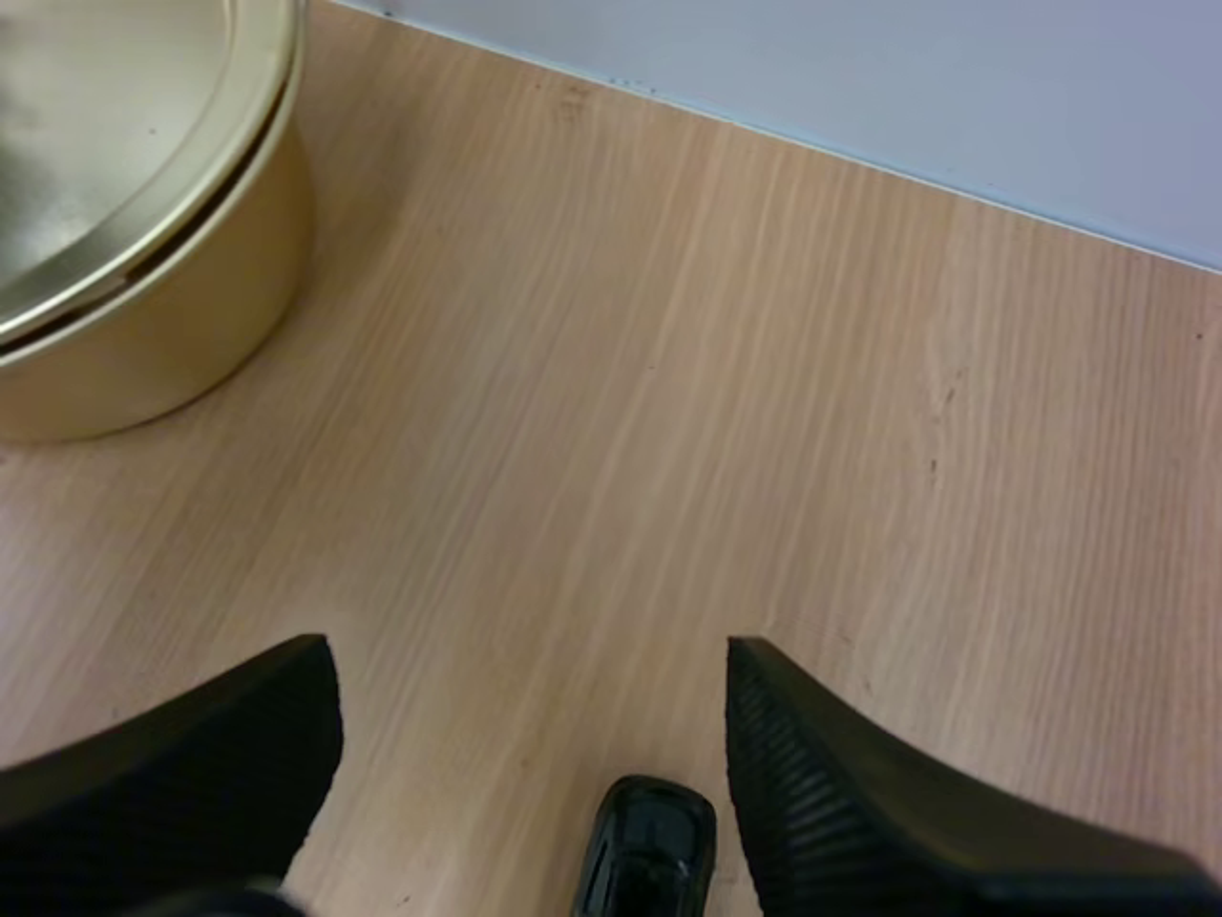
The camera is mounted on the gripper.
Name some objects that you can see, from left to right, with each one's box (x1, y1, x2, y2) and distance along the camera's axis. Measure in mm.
- gold metal pot: [0, 0, 313, 439]; 148 mm
- black glossy object: [0, 636, 342, 917]; 85 mm
- black glossy object: [573, 776, 716, 917]; 157 mm
- black glossy object: [726, 638, 1222, 917]; 73 mm

